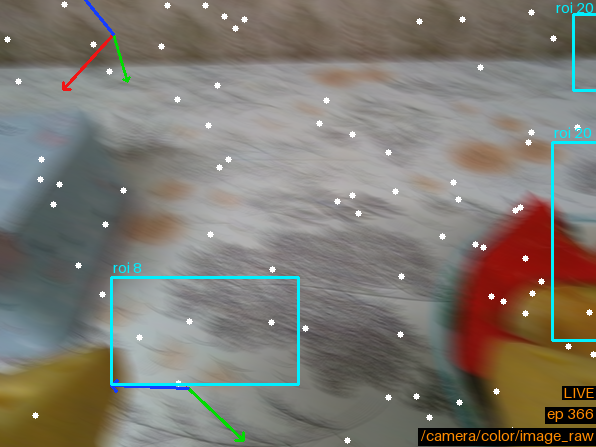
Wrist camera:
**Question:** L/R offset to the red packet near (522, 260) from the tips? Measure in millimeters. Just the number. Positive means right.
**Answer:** 89

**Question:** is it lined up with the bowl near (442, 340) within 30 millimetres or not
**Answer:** No

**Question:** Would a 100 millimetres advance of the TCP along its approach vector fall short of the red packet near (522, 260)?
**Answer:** No

